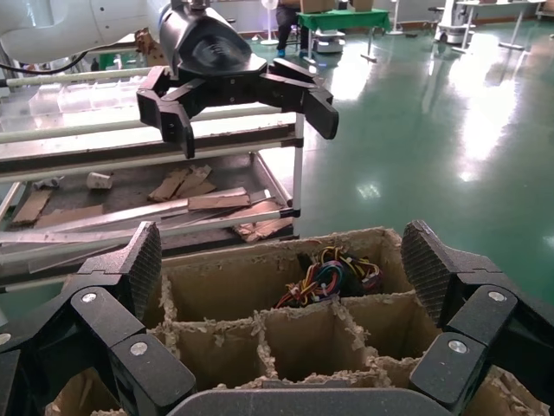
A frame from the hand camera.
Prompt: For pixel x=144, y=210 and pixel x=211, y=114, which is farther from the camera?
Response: Pixel x=144, y=210

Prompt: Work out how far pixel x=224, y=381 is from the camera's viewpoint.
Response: 1.4 ft

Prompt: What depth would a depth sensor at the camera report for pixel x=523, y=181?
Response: 9.0 ft

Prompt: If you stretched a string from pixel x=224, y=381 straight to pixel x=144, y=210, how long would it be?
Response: 3.9 ft

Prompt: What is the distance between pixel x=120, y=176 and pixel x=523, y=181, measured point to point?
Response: 8.7 ft

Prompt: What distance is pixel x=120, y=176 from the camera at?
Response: 5.8 ft

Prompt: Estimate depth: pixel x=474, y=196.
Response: 8.5 ft

